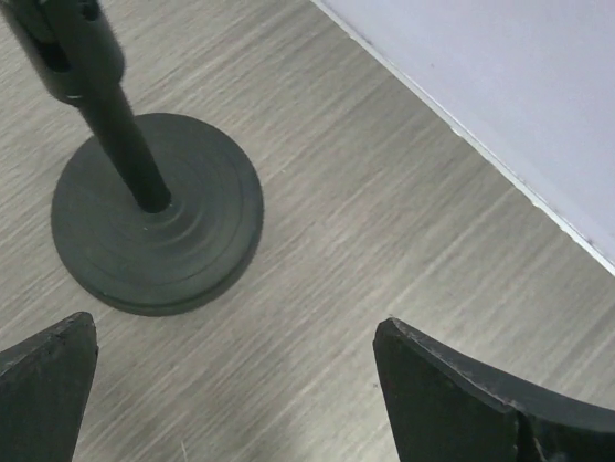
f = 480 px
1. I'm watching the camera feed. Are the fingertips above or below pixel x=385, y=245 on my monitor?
below
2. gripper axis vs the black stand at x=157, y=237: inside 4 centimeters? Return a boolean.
false
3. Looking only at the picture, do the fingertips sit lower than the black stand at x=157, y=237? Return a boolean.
true
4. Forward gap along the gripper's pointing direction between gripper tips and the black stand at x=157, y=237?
about 86 millimeters
